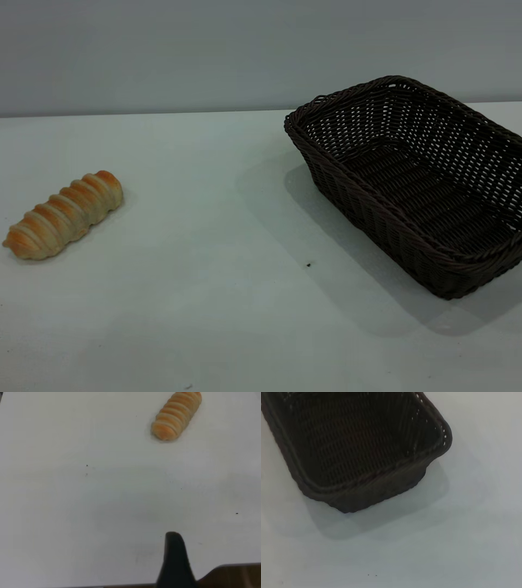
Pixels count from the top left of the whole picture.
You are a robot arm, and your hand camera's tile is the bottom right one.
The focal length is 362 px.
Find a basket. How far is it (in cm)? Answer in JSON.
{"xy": [354, 440], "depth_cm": 54.3}
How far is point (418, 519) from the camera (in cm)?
50.2
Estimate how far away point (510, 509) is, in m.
0.51
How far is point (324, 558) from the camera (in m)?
0.47
